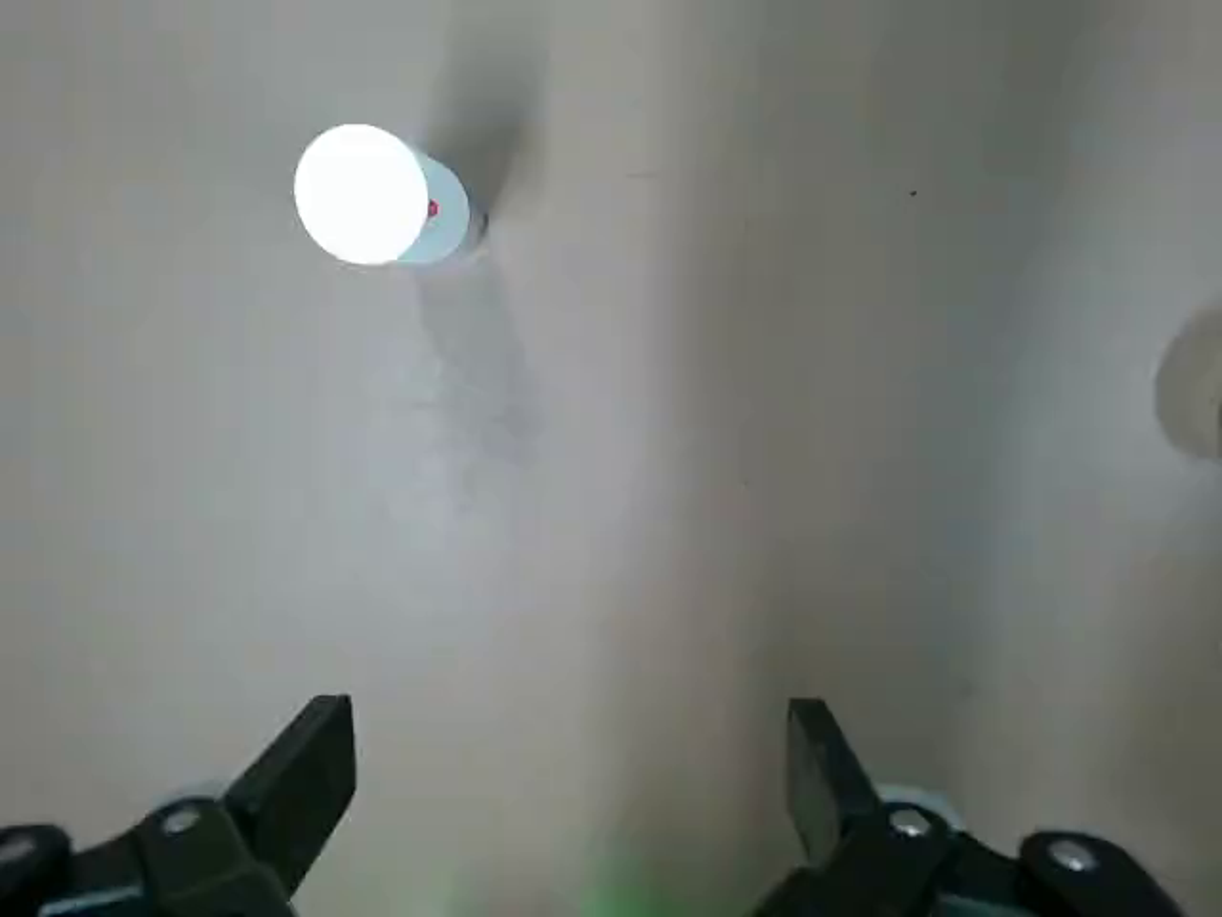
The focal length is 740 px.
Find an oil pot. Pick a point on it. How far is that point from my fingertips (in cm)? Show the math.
Where the fingertips would meet: pixel (575, 709), depth ≈ 15.6 cm
Oil pot: pixel (365, 195), depth ≈ 32.7 cm
Forward = object depth - fingertip depth = 32.7 - 15.6 = 17.1 cm
Right of the fingertips ≈ -10.2 cm
Down from the fingertips ≈ -17.2 cm
Distance = sqrt(forward^2 + right^2 + down^2) = sqrt(17.1^2 + (-10.2)^2 + (-17.2)^2) = 26.3 cm
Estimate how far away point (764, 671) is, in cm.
59.7
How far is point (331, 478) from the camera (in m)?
0.54
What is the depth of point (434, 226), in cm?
35.3
